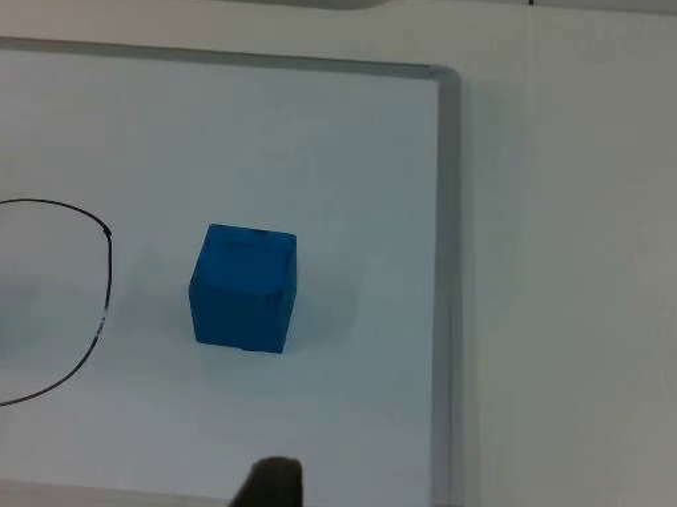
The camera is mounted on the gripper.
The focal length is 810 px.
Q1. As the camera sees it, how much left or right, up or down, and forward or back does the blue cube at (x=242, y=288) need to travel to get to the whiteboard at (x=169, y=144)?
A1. 68 mm to the left; 102 mm up; 149 mm forward

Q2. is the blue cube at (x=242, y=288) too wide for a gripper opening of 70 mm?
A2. no

